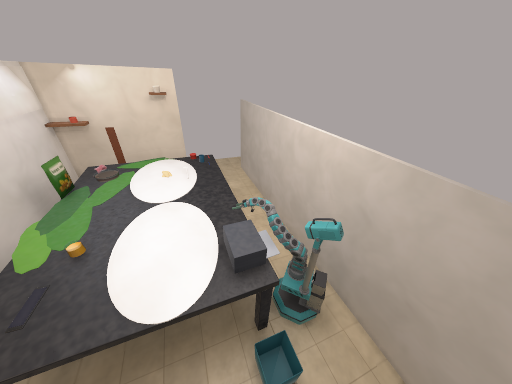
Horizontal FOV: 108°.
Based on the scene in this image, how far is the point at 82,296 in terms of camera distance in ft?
4.100

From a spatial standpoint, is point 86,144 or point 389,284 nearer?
point 389,284

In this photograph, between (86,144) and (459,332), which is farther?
(86,144)

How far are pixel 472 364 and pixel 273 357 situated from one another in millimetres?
1302

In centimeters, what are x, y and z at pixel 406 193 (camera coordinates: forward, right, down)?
(127.6, 102.1, 1.0)

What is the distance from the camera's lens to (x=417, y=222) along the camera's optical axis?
4.076 ft

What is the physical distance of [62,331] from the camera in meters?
1.081

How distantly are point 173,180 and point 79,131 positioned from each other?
74.51 inches

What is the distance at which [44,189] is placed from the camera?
245.5 cm

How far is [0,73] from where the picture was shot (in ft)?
6.903

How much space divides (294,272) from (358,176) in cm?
102.3

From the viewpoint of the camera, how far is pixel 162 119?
3.300m

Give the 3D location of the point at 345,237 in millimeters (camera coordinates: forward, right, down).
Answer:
(1869, 890, 452)

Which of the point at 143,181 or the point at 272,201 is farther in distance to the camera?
the point at 272,201

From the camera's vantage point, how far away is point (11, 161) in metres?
2.056

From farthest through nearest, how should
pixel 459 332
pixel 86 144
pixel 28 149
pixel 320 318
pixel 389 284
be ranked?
pixel 86 144 > pixel 28 149 > pixel 320 318 > pixel 389 284 > pixel 459 332

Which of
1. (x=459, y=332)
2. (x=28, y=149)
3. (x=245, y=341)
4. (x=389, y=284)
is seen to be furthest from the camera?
(x=28, y=149)

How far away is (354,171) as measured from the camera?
1639 millimetres

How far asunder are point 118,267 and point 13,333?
0.540 meters

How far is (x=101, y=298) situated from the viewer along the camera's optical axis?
48.95 inches

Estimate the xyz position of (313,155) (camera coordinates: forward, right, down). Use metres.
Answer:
(2.118, 0.648, -0.411)

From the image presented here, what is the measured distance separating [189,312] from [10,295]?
1.199 meters

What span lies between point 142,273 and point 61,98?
3070 mm
